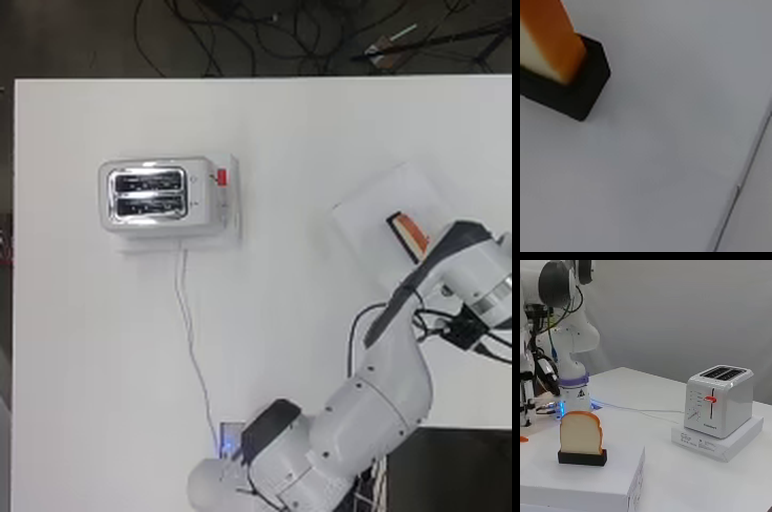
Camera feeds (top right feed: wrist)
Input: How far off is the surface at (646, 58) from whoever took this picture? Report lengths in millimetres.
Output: 279 millimetres.
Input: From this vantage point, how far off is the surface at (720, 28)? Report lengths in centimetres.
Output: 28.0 centimetres.
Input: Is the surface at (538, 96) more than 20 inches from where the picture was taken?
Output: No.
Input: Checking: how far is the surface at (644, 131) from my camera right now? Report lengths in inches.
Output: 10.5 inches.
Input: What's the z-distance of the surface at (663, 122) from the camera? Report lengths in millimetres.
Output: 266 millimetres.
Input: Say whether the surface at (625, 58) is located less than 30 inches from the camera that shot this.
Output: Yes.
